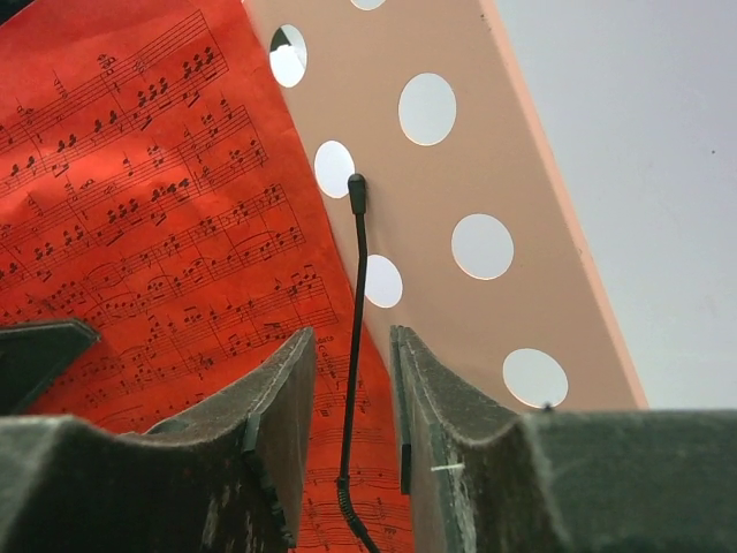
How far away from the viewer does the spot at pixel (202, 167) sit?
Options: 546 millimetres | 317 millimetres | 184 millimetres | 940 millimetres
184 millimetres
Give the depth of the spot at pixel (127, 237) relative to the camera.
Options: 193 millimetres | 340 millimetres | 601 millimetres
193 millimetres
I need to know which is nearer the camera, the spot at pixel (523, 506) or the spot at pixel (223, 207).
Options: the spot at pixel (523, 506) | the spot at pixel (223, 207)
the spot at pixel (523, 506)
From this vantage point, how far off is the spot at pixel (305, 269)?
Options: 285 millimetres | 185 millimetres
185 millimetres
Distance of the spot at pixel (80, 361) from the lens?
Options: 357 millimetres | 219 millimetres
219 millimetres
How far is the spot at pixel (68, 439) from me, looking through this camera?
Options: 17 millimetres | 36 millimetres | 4 millimetres | 8 millimetres
36 millimetres
Quick check: how far is the spot at pixel (523, 506) from the spot at pixel (202, 167)?
Options: 664 millimetres | 183 millimetres | 348 millimetres | 96 millimetres
183 millimetres
